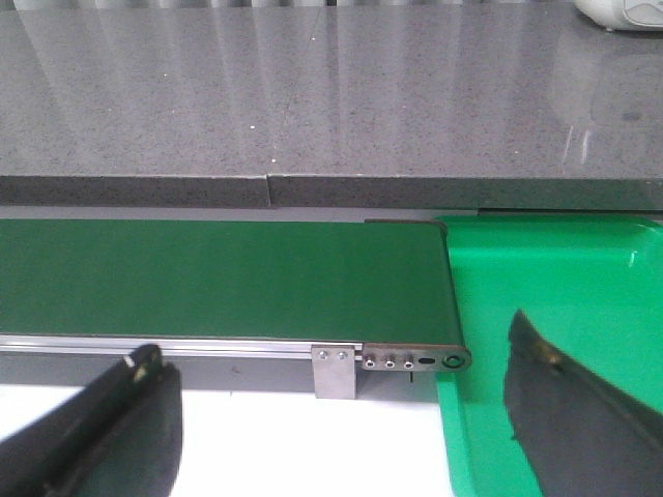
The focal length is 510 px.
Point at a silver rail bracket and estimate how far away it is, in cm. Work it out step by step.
Pixel: (335, 371)
Edge pixels: (313, 372), (355, 372)
Size in the image = 355 - 313 = 42 px
Real size ≈ 3.4 cm
Depth = focal length * real size / size in the image = 510 * 3.4 / 42 = 41.3 cm
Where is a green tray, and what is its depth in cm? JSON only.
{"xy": [580, 280], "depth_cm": 52.6}
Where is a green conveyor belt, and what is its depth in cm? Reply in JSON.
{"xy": [207, 280], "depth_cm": 44.5}
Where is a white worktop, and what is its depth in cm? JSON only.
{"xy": [268, 445], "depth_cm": 39.9}
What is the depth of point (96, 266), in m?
0.461
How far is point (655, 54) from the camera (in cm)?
75.1
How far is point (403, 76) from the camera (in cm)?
72.6
